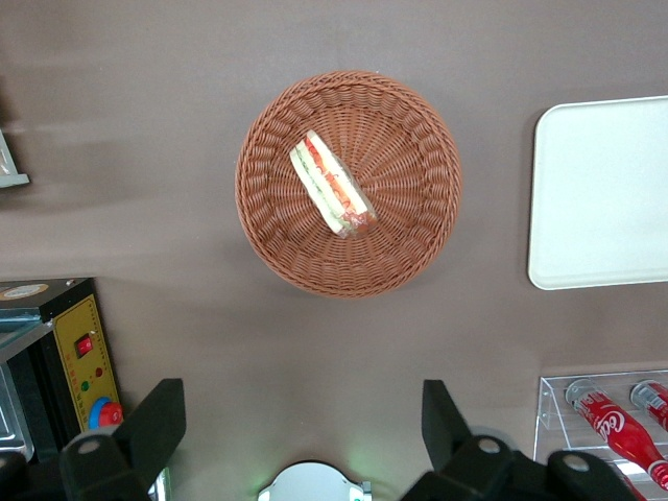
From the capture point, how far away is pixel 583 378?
66.2 cm

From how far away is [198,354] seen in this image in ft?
2.142

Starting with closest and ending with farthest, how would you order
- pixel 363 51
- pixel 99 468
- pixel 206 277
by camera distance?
pixel 99 468 → pixel 363 51 → pixel 206 277

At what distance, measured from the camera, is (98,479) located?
9.0 cm

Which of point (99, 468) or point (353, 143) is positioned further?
point (353, 143)

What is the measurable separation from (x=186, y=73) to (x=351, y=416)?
58.2 centimetres

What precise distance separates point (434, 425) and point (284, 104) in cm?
44.6

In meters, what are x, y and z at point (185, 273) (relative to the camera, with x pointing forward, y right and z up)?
(0.615, -0.231, -0.027)

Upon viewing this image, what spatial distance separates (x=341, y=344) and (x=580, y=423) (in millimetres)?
434

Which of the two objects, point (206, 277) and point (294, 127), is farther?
point (206, 277)

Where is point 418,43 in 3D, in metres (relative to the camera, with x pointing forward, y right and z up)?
(0.525, 0.106, 0.277)

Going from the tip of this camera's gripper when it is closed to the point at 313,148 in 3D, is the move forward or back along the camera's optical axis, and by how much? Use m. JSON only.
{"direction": "forward", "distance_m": 0.349}

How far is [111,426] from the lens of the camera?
59.4 centimetres

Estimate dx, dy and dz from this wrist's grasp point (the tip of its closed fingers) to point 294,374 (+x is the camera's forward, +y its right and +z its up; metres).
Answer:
(0.499, -0.057, -0.141)

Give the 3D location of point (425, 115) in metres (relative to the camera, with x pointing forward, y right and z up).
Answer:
(0.494, 0.108, 0.172)

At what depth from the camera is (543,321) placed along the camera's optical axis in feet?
2.083

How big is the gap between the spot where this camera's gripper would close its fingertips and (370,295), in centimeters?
40.7

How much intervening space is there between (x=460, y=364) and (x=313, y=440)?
11.19 inches

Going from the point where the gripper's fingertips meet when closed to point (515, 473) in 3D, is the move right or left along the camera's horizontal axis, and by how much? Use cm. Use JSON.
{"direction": "right", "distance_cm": 5.6}

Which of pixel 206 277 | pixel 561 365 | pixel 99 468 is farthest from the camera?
pixel 561 365

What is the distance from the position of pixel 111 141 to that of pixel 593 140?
669mm

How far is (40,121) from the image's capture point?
1.819ft

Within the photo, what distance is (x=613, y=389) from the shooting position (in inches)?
26.26

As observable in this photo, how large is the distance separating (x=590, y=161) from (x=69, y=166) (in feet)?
2.412

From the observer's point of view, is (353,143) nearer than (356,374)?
Yes

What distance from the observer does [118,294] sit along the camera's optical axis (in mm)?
625

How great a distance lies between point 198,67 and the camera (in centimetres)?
53.4
